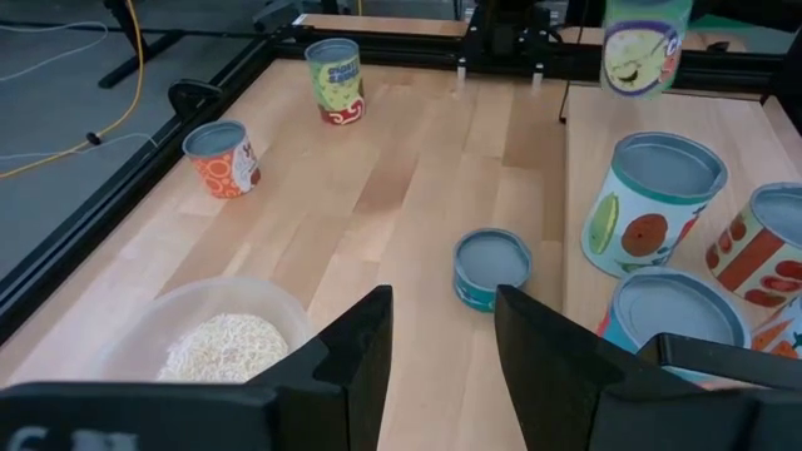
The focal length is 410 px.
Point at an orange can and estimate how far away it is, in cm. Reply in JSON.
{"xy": [218, 150], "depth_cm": 42.6}
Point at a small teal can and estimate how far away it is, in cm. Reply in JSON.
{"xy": [491, 252], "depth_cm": 34.2}
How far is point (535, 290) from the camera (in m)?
0.347
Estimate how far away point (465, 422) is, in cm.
28.1
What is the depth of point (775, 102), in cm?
51.3
